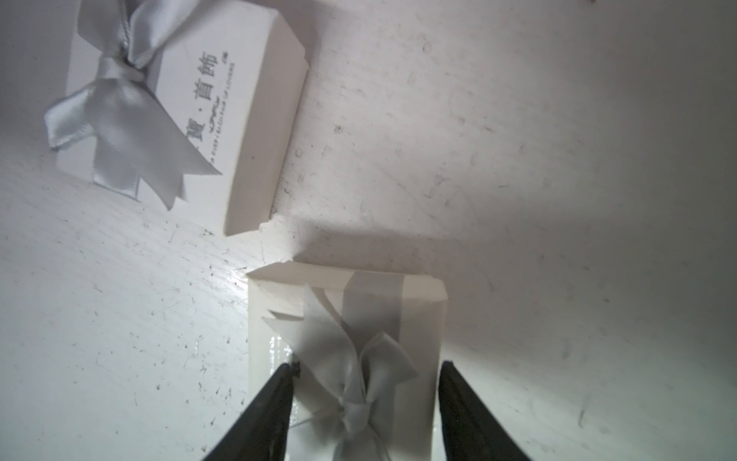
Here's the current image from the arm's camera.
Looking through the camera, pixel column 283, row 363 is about 9.3 centimeters away.
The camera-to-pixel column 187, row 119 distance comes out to 9.1 centimeters.
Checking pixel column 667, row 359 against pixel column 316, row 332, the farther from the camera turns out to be pixel column 667, row 359.
